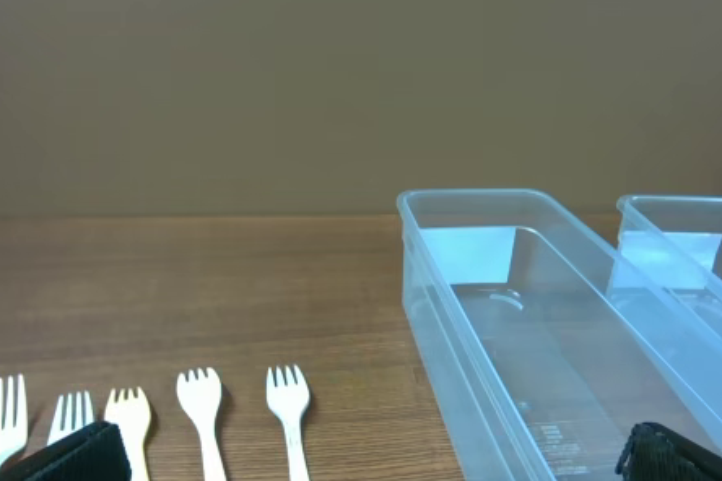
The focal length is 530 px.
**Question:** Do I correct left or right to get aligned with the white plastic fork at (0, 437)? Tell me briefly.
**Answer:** Looks like left.

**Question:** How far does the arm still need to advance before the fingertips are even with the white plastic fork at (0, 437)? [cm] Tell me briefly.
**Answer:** Approx. 16.4 centimetres.

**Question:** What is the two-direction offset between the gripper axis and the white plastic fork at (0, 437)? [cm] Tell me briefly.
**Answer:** You'd move 22.8 centimetres left and 16.2 centimetres down.

